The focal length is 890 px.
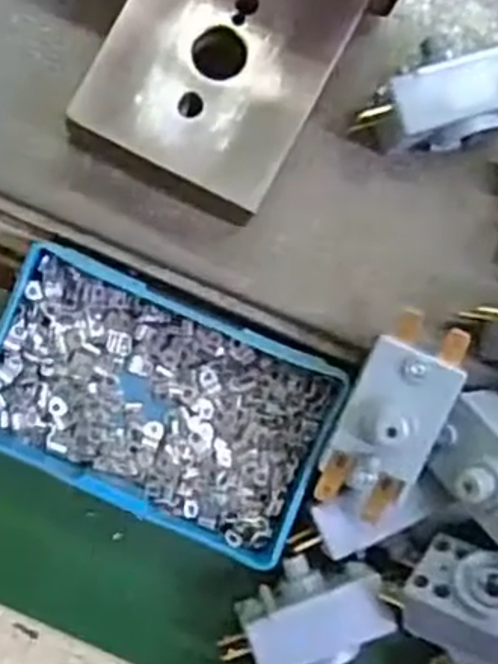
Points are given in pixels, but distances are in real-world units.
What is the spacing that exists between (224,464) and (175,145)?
0.365ft

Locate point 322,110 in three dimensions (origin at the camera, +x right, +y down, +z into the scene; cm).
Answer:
(2.4, -7.4, 29.8)

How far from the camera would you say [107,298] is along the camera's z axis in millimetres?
306

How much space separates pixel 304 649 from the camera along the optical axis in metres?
0.298

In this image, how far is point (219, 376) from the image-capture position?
31.3 centimetres

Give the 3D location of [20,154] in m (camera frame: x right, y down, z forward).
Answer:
(-0.076, -0.059, 0.288)

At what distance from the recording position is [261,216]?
0.294 metres

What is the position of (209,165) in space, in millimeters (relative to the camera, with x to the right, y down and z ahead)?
(-12, -51, 270)

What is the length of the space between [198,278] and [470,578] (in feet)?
0.409

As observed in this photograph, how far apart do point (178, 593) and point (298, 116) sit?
17.2 cm

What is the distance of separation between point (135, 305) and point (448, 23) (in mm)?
145

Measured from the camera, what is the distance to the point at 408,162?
29.9 cm

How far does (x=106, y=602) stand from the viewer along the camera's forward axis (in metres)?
0.332

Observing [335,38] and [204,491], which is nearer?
[335,38]

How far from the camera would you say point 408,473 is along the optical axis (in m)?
0.282

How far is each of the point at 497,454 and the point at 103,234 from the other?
14.1 centimetres

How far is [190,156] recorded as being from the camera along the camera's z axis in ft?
0.885

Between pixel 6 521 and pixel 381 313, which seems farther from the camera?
pixel 6 521

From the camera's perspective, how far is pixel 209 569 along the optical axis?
0.320 meters

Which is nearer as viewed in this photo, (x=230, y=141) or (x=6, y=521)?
(x=230, y=141)

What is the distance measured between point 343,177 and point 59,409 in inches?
4.96
